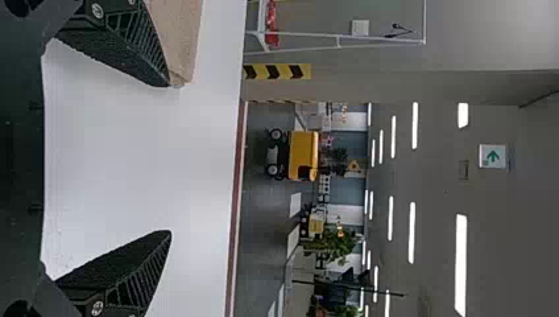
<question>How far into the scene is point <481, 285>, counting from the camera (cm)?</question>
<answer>328.3 centimetres</answer>
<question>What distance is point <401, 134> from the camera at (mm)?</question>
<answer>7869 millimetres</answer>
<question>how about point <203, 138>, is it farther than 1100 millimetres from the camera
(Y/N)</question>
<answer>N</answer>
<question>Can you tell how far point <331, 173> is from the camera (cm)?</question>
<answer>1177.7 centimetres</answer>
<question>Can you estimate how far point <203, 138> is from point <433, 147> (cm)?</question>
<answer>552.1 centimetres</answer>
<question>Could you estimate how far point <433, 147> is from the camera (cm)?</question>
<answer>521.9 centimetres</answer>
